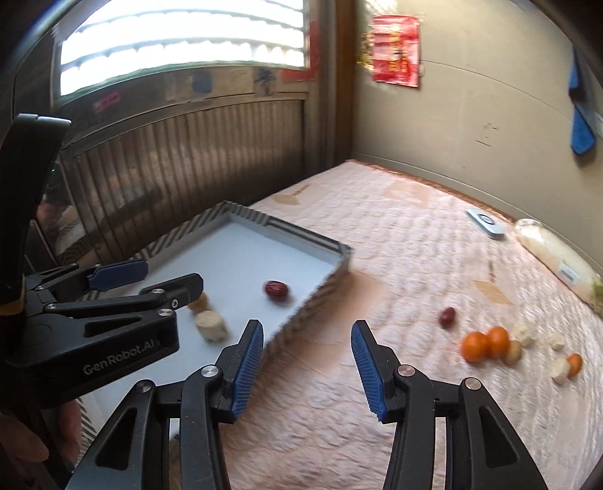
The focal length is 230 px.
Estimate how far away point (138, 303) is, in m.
0.089
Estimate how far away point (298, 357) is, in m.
0.196
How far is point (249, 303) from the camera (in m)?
0.242
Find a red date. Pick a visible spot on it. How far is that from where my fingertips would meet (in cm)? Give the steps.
Where the fingertips would meet: at (304, 331), depth: about 12.9 cm
Red date: at (277, 290), depth: about 23.5 cm
Ahead = object depth - fingertip depth = 23.5 - 12.9 = 10.6 cm
Right of the fingertips: about -2.7 cm
Down from the fingertips: about -1.4 cm
Total distance = sqrt(ahead^2 + right^2 + down^2) = sqrt(10.6^2 + (-2.7)^2 + (-1.4)^2) = 11.0 cm
